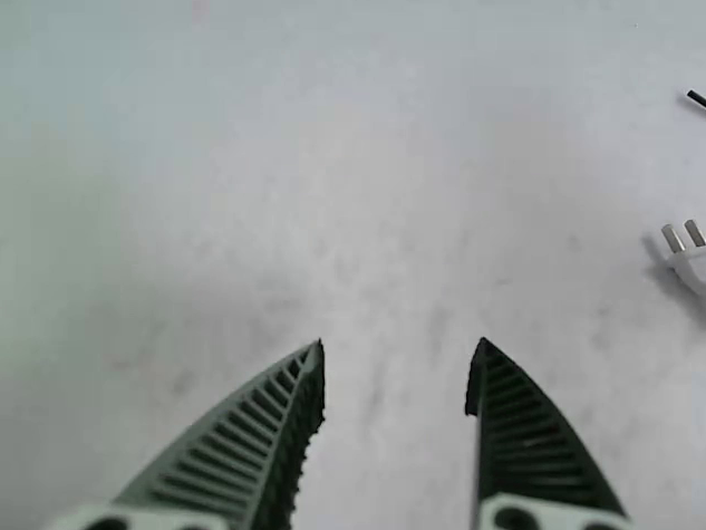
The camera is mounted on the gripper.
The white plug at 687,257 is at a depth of 20.9 cm.
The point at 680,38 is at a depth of 24.3 cm.
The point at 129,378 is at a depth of 18.1 cm.
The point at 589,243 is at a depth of 21.0 cm.
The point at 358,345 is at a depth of 19.1 cm.
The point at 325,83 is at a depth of 22.4 cm.
